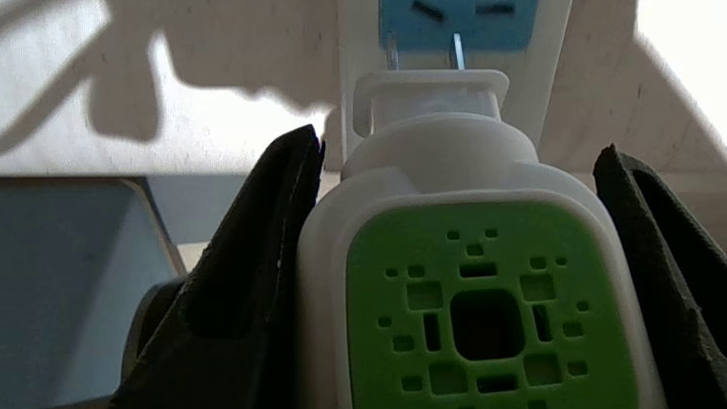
Question: Estimate the camera's range to pixel (633, 305).
Answer: Roughly 7.8 cm

Question: Is the distance from the camera to pixel (479, 267) greater than the distance to pixel (603, 65)? Answer yes or no.
Answer: No

Question: Distance from camera: which is greater, pixel (640, 231) or pixel (65, 161)?
Answer: Pixel (65, 161)

Question: Distance of pixel (580, 31) from camera < 9 cm? Answer yes or no.
Answer: No

Question: Pixel (580, 31) is how far from pixel (633, 305)?
Answer: Roughly 11.1 cm

Question: If you stretched a string from pixel (479, 267) straight to pixel (640, 231), how long would it be?
Answer: Roughly 3.3 cm

